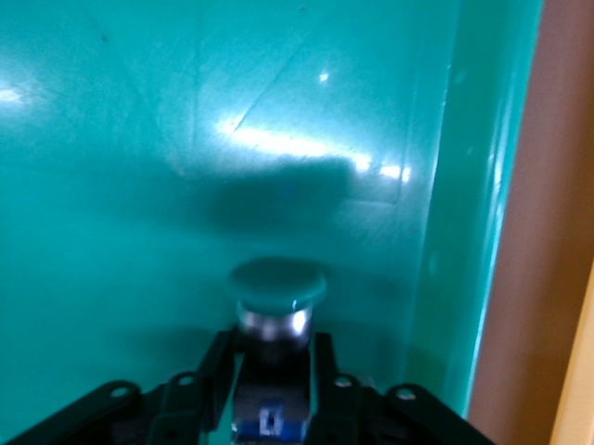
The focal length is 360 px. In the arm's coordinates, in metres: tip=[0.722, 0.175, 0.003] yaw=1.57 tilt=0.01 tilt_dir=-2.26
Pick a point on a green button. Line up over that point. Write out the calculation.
Green button: at (277, 297)
Spot straight below the gripper: (275, 354)
Offset right in the picture ≈ 0.003 m
Offset up in the picture ≈ 0.036 m
Picture right, in the arm's axes = (cos(yaw), sin(yaw)) = (cos(1.57), sin(1.57)) = (0.001, 1.000)
Picture up, in the arm's axes = (-sin(yaw), cos(yaw)) = (-1.000, 0.001)
Move = offset right × picture right + offset up × picture up = 0.003 × (0.001, 1.000) + 0.036 × (-1.000, 0.001) = (-0.036, 0.003) m
Goal = tip + move = (0.722, 0.175) + (-0.036, 0.003) = (0.686, 0.178) m
Distance to move = √((-0.036)² + 0.003²) = 0.036 m
Lined up before the move (within 0.02 m)? 0.036 ≥ 0.02, so no
